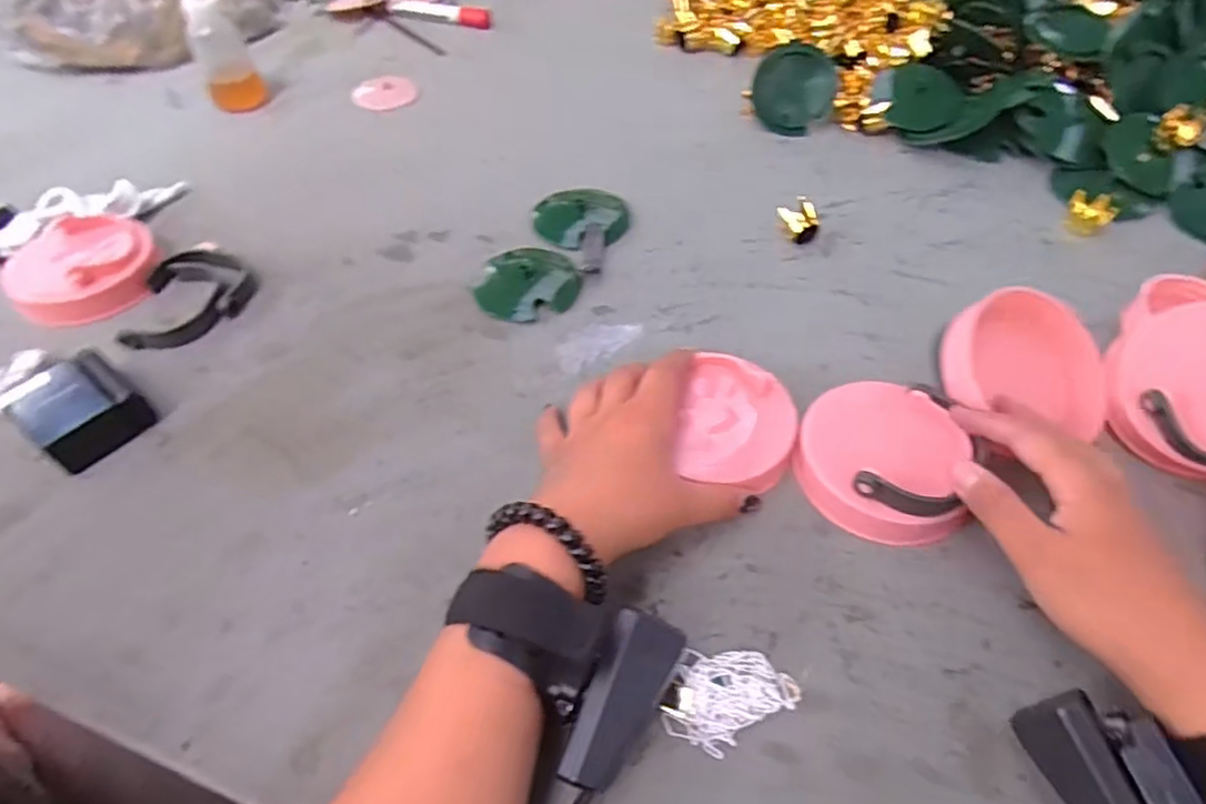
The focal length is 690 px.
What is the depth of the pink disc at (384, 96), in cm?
66.3
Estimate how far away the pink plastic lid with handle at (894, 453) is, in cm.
36.8
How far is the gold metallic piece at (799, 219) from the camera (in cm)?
52.0
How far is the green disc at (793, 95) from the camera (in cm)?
61.0
